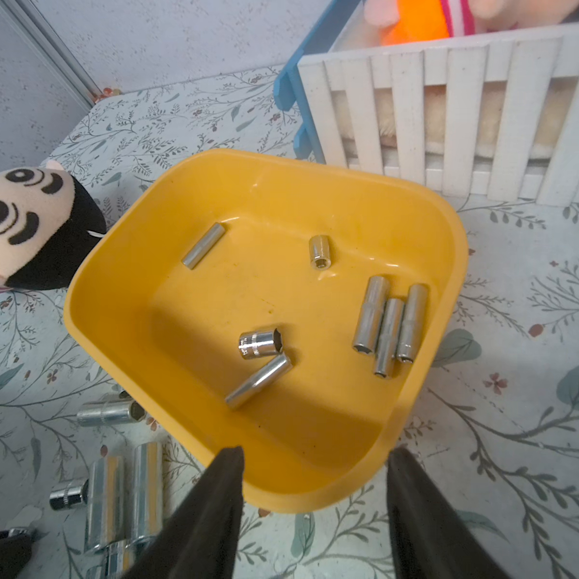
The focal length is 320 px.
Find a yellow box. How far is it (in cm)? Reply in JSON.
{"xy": [114, 320], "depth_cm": 24.7}
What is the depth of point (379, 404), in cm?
19.0
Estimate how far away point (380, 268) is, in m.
0.234
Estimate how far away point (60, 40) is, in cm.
60.2
